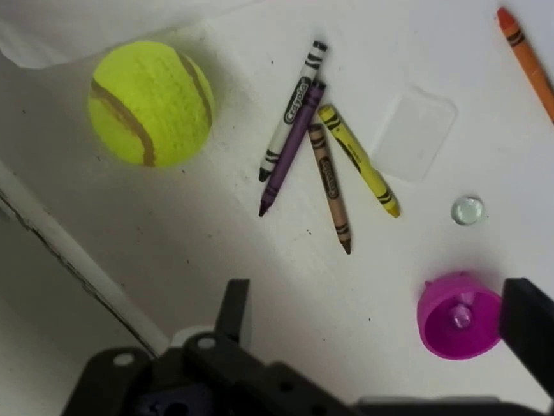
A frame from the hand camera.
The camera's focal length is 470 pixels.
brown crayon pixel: [329, 187]
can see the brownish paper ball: no
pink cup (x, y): [455, 326]
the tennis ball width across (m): 0.058
